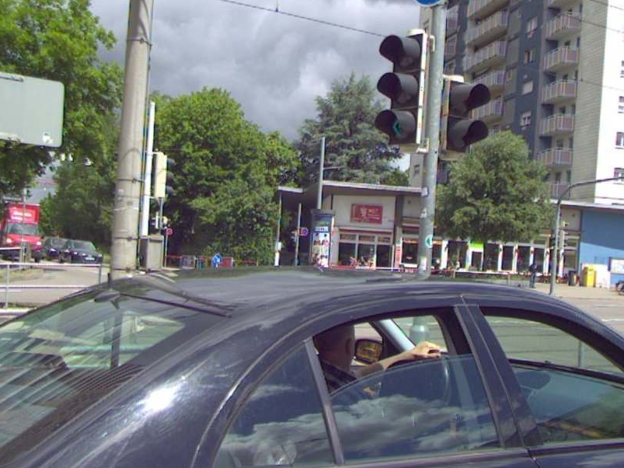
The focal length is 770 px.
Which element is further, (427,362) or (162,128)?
(162,128)

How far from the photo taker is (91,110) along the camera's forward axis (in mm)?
28243

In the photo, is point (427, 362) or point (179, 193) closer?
point (427, 362)

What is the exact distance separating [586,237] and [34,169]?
44.5 meters

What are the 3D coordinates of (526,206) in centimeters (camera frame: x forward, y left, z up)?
(4755, -1273, 157)

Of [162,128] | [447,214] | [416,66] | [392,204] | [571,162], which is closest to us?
[416,66]

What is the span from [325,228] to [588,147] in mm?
27561

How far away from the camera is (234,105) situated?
6319 cm

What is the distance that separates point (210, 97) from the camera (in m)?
61.1

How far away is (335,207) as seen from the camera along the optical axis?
57.7 metres

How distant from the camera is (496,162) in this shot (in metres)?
47.8

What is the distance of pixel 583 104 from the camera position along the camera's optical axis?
65683mm

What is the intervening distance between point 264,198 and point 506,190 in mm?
17968

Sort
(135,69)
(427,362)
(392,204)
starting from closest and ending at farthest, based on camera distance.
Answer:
(427,362) → (135,69) → (392,204)

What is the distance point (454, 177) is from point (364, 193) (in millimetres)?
11005

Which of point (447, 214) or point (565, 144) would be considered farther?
point (565, 144)

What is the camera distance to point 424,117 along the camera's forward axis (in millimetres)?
6036

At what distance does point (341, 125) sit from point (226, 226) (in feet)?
79.1

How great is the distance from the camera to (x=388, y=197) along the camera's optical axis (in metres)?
57.5

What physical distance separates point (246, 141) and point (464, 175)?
20.5 m

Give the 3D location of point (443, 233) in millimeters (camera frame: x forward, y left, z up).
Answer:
(57952, -9550, 4)

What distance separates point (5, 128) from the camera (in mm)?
5654

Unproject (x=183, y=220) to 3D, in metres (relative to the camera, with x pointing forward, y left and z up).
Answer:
(61.69, 10.56, 1.06)
